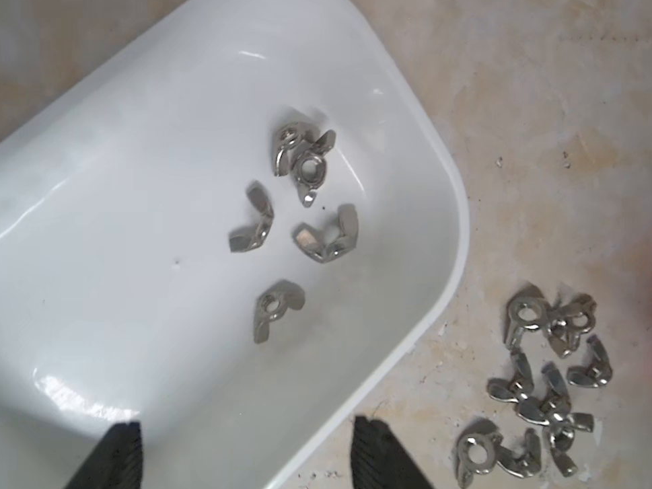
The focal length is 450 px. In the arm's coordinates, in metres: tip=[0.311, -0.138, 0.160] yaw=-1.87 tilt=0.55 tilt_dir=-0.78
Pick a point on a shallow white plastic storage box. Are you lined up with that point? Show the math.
Shallow white plastic storage box: at (22, 284)
Spot straight below the gripper: (184, 294)
Offset right in the image ≈ -0.076 m
Offset up in the image ≈ 0.009 m
Image right, in the arm's axes = (cos(yaw), sin(yaw)) = (cos(-1.87), sin(-1.87)) = (-0.295, -0.956)
Image up, in the arm's axes = (-sin(yaw), cos(yaw)) = (0.956, -0.295)
Move = offset right · image right + offset up · image up = -0.076 · (-0.295, -0.956) + 0.009 · (0.956, -0.295) = (0.031, 0.070) m
New position = tip + move = (0.311, -0.138) + (0.031, 0.070) = (0.342, -0.068) m
Length of the move = √(0.031² + 0.070²) = 0.077 m
Lined up (within 0.02 m)? 0.077 ≥ 0.02, so no
